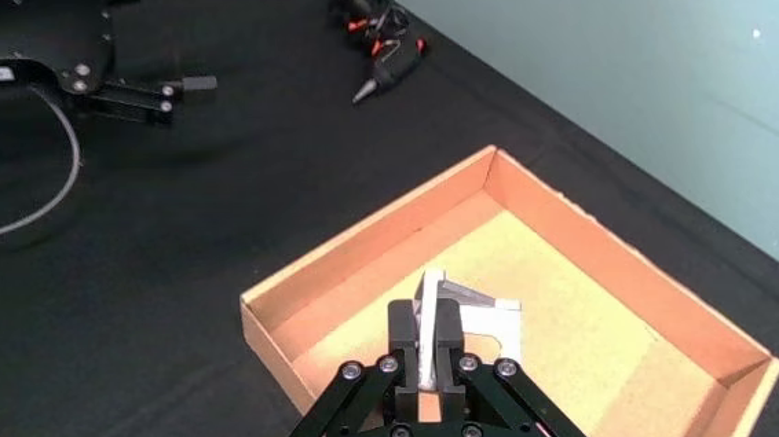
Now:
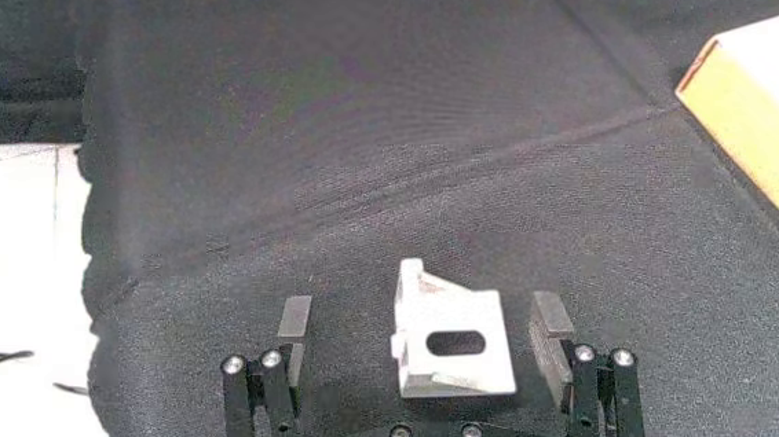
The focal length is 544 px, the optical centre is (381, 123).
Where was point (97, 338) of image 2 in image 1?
out of view
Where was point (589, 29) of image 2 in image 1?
[171, 280]
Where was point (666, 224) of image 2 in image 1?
out of view
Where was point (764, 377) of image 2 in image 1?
out of view
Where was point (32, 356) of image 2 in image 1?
out of view
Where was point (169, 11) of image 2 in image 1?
out of view
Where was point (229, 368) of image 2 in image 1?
on the gripper
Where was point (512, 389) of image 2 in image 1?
out of view
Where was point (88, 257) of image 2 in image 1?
out of view
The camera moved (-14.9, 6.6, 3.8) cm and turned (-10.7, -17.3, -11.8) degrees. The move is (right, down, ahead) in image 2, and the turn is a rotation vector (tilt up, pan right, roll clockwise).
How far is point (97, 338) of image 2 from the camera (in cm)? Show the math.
In image 1: out of view, so can't triangulate
Depth: about 20.3 cm
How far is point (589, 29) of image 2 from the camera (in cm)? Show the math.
In image 1: (171, 280)
Lens distortion: small
With the camera's turn undone = (171, 280) rotated by (10.7, 17.3, 11.8) degrees = (333, 142)
Parallax in x = 333 - 589 = -256 px
Pixels from centre = 333 - 381 = -48 px
Depth = (focal length * move right - pixels from centre * move ahead) / parallax = (544 * (-14.9) - (-48) * 3.8) / (-256) = (-8105.6 - (-182.4)) / (-256) = -7923.2 / (-256) = 30.9 cm
